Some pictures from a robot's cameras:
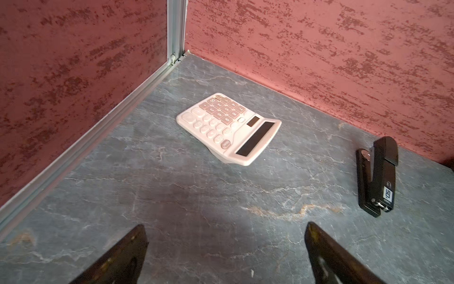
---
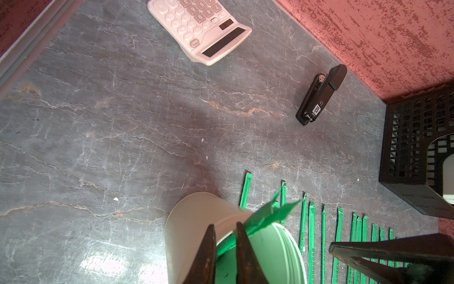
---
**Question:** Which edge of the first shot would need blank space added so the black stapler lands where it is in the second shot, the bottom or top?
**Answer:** bottom

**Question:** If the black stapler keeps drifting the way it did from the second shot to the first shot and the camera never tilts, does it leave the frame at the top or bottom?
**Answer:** bottom

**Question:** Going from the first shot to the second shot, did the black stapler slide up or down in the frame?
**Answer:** up

